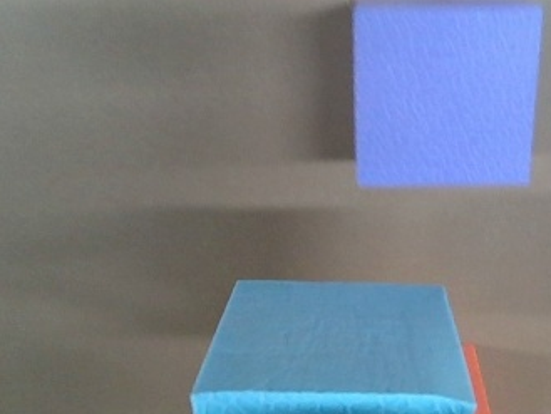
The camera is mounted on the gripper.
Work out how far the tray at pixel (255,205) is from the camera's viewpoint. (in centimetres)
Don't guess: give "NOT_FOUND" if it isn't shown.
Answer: NOT_FOUND
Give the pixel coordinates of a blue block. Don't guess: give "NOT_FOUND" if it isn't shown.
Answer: (325,372)
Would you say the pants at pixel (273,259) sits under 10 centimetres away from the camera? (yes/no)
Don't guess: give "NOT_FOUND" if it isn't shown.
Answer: NOT_FOUND
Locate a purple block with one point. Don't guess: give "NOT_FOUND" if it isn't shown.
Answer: (444,93)
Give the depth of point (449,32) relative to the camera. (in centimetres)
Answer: 19.9 centimetres
